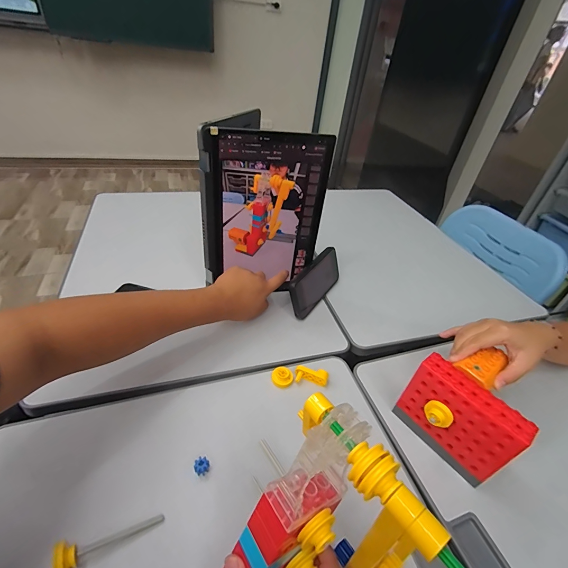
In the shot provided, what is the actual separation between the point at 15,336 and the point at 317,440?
29.7 centimetres

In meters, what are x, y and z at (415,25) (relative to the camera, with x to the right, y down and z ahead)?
(0.570, -1.116, 1.355)

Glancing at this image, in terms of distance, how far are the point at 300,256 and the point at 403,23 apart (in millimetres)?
1417

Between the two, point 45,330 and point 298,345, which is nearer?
point 45,330

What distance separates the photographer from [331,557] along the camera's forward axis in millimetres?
260

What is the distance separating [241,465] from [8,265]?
1848 mm

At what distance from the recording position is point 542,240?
858mm

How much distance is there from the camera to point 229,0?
217.6 cm

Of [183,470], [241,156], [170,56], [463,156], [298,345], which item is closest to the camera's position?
[183,470]

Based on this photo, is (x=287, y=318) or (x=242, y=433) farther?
(x=287, y=318)

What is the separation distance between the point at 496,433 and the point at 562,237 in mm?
1598

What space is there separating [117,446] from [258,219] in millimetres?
382

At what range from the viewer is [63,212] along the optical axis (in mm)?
2016

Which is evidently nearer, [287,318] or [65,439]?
[65,439]

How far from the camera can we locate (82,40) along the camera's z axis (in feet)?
6.830

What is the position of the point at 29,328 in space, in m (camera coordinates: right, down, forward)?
(-0.251, 0.044, 0.310)

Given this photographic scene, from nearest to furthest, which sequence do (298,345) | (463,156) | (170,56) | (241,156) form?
(241,156) → (298,345) → (463,156) → (170,56)

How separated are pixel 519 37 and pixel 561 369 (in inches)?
48.87

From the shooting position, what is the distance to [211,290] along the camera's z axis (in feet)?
1.608

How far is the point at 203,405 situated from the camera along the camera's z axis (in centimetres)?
43.6

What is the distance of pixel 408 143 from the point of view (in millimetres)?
1746

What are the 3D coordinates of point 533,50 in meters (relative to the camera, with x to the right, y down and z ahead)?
(0.918, -0.859, 1.155)

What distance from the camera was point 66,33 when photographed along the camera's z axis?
80.99 inches
